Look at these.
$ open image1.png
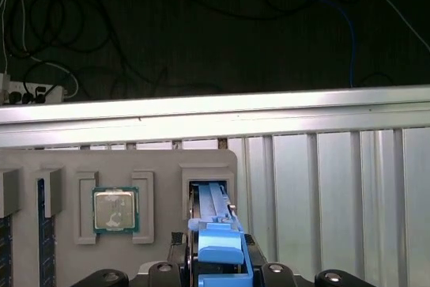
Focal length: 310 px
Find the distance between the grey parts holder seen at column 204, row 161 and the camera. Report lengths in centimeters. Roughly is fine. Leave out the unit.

27

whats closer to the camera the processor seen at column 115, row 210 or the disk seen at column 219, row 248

disk

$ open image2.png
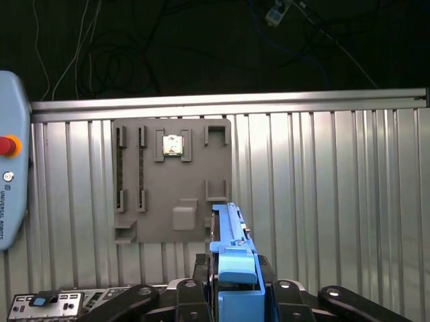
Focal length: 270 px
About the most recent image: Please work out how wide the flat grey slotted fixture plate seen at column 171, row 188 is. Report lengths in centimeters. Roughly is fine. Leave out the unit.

20

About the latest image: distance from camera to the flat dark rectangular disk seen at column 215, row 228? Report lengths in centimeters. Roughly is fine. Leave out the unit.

19

